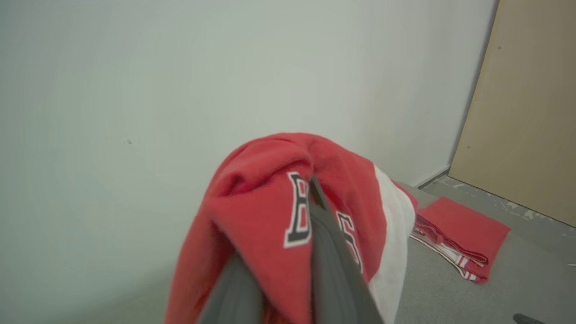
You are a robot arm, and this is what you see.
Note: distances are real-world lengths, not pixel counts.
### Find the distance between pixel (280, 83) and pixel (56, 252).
58.9 centimeters.

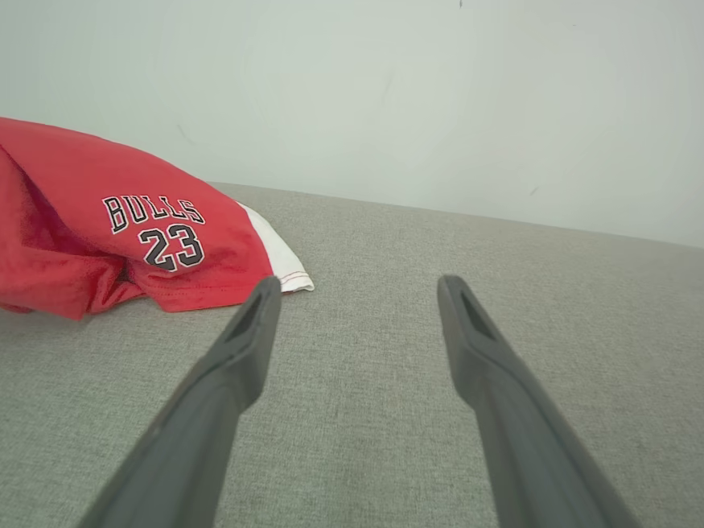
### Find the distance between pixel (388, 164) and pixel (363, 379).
47.3 centimeters.

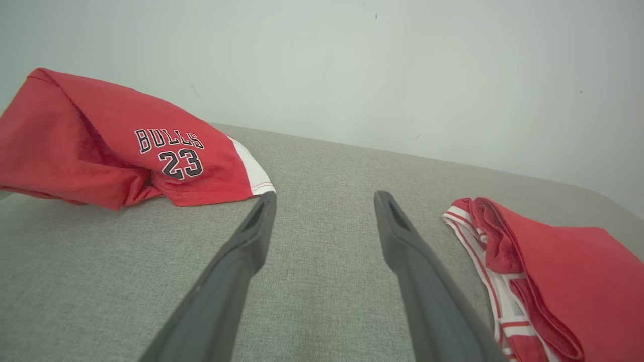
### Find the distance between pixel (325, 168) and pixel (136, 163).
22.8 centimeters.

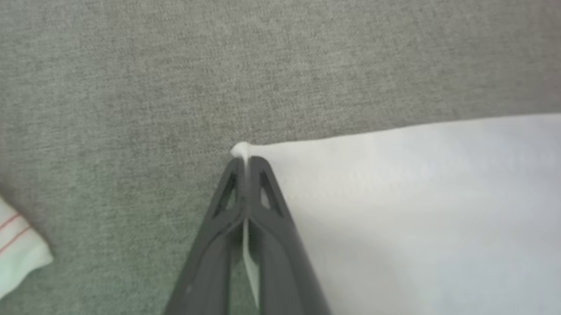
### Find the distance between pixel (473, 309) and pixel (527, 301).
1.8 centimeters.

